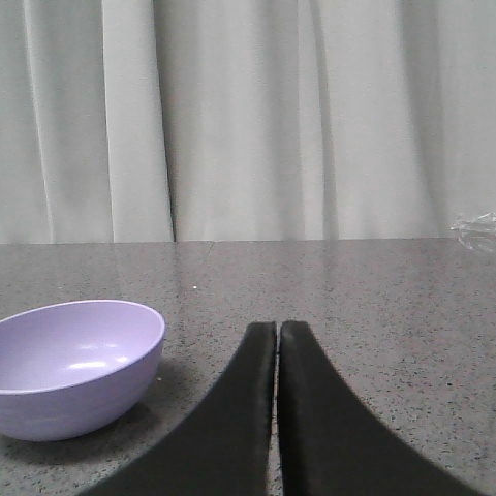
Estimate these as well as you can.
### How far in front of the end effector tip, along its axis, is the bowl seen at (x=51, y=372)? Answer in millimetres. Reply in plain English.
To be level with the bowl seen at (x=51, y=372), the gripper must still advance 221 mm.

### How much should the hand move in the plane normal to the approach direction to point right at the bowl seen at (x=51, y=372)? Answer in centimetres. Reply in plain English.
The in-plane displacement from the gripper axis to the bowl seen at (x=51, y=372) amounts to 16.6 cm left and 16.4 cm down.

